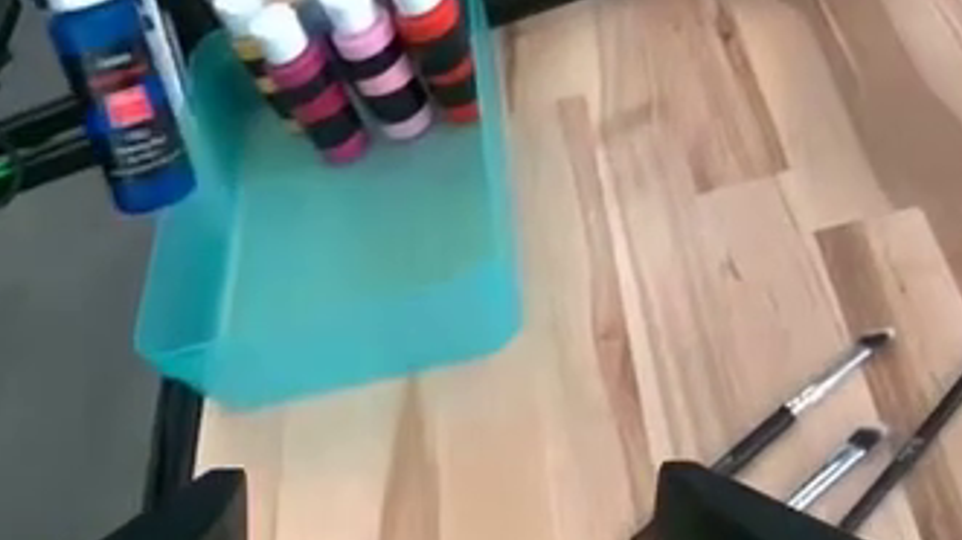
<question>A helper must lay a rope straight from the camera to one object. Which requires the longest rope, the magenta paint bottle at column 364, row 36 or the dark blue bottle at column 100, row 36?</question>
<answer>the magenta paint bottle</answer>
<question>In the camera image, which side of the dark blue bottle at column 100, row 36, right or left, is the one farther from the gripper?</question>
<answer>left</answer>
<question>If you ran a tape measure from the lens to each object, which of the dark blue bottle at column 100, row 36 or the magenta paint bottle at column 364, row 36 would give the larger reading?</question>
<answer>the magenta paint bottle</answer>
<question>If the image were spun a whole turn in its own plane, would the dark blue bottle at column 100, row 36 lie to the right or left of the magenta paint bottle at column 364, row 36?</question>
<answer>left</answer>
